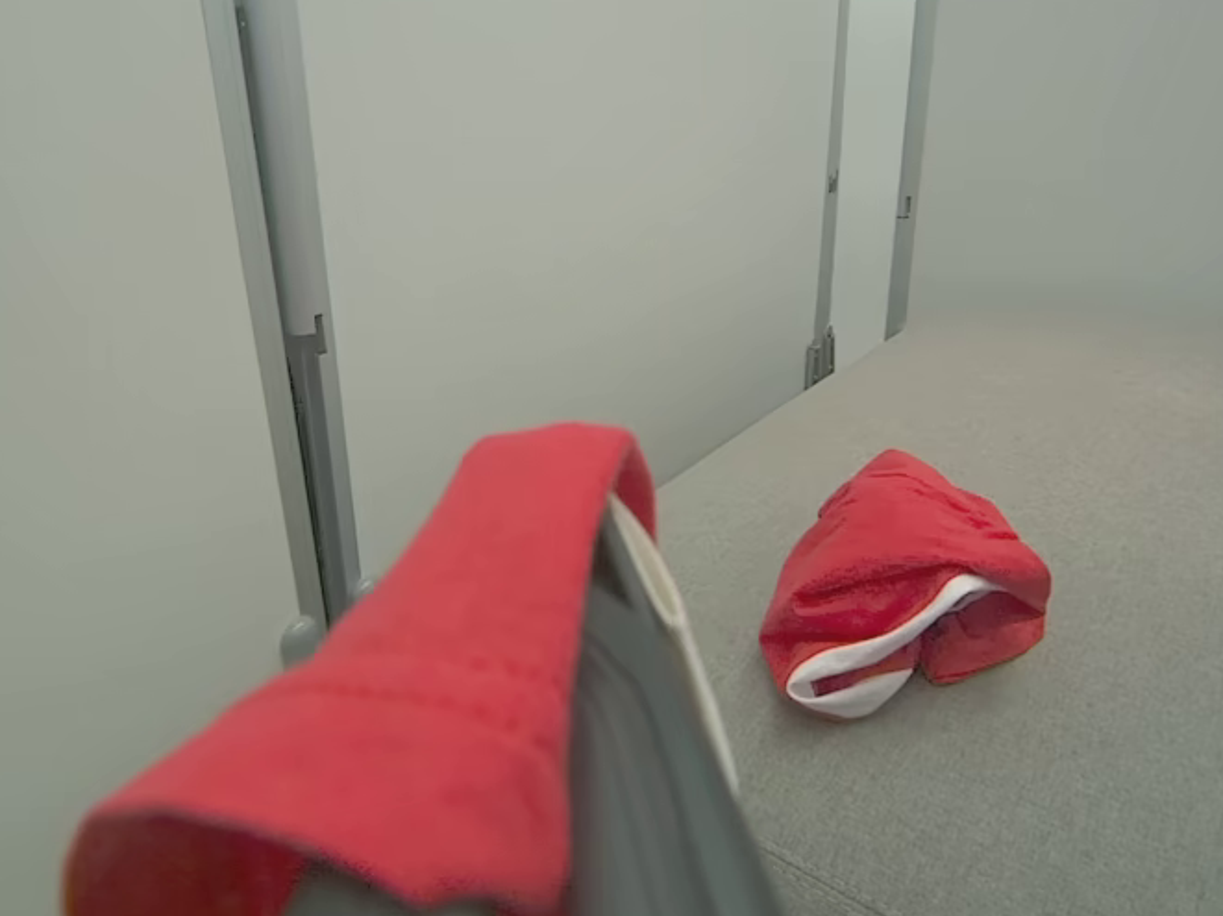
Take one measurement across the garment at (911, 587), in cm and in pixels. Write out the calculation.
Actual size ≈ 15.4 cm
Edges: (786, 697), (998, 512)
Size in the image = √((998 − 786)² + (697 − 512)²) = 281 px
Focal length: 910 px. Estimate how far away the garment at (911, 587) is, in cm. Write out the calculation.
Depth = focal length × actual size ÷ size in the image = 910 × 15.4 ÷ 281 = 49.9 cm
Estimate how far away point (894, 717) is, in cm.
46.5
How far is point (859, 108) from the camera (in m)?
1.430
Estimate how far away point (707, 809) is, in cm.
6.1
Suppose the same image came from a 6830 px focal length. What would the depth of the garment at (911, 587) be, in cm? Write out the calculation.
Depth = focal length × actual size ÷ size in the image = 6830 × 15.4 ÷ 281 = 374.3 cm
